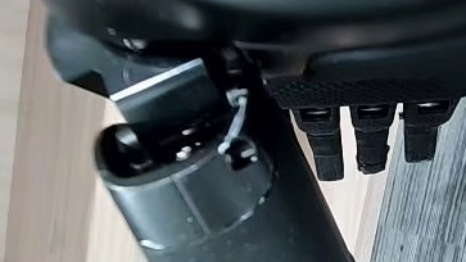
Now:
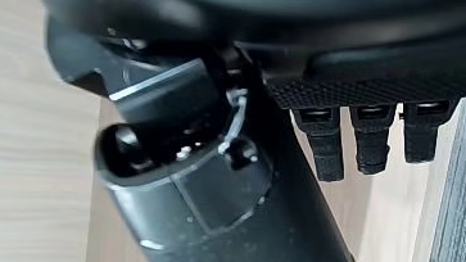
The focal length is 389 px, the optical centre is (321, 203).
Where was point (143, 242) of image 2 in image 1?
on the gripper
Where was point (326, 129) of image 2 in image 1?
on the gripper
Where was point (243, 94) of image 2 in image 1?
on the gripper
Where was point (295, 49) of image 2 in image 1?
on the gripper
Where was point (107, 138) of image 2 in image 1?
on the gripper
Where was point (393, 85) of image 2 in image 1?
on the gripper
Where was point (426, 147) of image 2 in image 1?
on the gripper
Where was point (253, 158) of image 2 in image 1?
on the gripper
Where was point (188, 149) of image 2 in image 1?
on the gripper
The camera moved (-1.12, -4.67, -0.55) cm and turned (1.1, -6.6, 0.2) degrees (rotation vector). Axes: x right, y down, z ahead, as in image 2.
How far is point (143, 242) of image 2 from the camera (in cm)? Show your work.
Same point in image 1: it moves with the camera, so can't triangulate
Depth ~ 5.5 cm
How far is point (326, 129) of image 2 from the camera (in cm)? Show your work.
Same point in image 1: it moves with the camera, so can't triangulate
Depth ~ 12.7 cm
